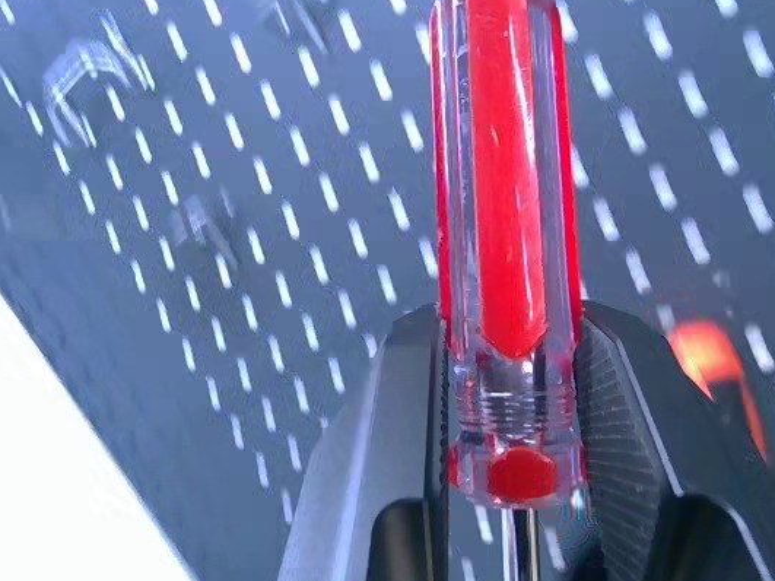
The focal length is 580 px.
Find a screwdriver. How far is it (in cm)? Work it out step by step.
Location: (507, 212)
Edge pixels: (440, 295), (580, 287)
Span in pixels = sqrt((580 - 440)**2 + (295 - 287)**2) = 140 px
Physical span ~ 2.3 cm
Distance = focal length * physical span / span in pixels = 580 * 2.3 / 140 = 9.5 cm
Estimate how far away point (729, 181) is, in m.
0.179
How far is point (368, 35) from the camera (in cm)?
19.5
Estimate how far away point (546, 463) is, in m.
0.086
